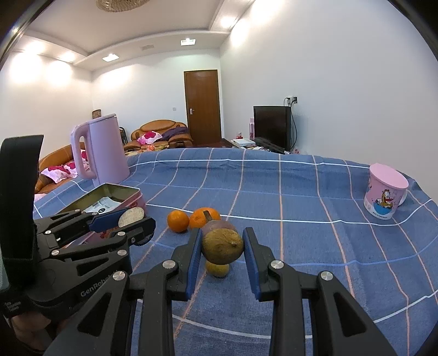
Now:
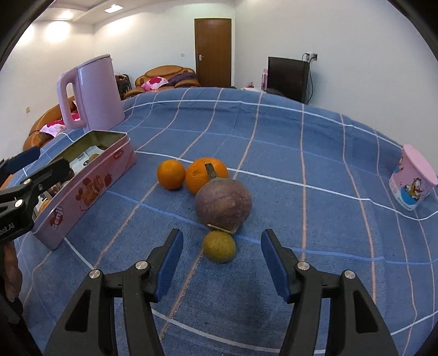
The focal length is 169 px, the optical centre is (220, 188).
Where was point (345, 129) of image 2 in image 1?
[317, 168]
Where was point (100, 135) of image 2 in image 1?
[112, 188]
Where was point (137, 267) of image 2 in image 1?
[164, 266]
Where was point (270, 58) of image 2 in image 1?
[255, 107]
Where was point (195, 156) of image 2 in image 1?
[195, 207]
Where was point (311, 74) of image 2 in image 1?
[293, 117]
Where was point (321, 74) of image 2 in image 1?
[302, 116]
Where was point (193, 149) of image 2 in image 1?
[192, 202]
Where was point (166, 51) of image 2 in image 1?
[159, 105]
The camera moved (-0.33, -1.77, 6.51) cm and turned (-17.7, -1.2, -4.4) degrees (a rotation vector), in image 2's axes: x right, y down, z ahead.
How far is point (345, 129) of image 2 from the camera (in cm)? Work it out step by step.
Match in image 1: (317, 168)
Lens distortion: too large to triangulate
Estimated depth ≈ 24.5 cm
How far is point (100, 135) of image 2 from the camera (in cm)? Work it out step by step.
Match in image 1: (112, 188)
Lens distortion: too large to triangulate
Estimated depth ≈ 25.5 cm
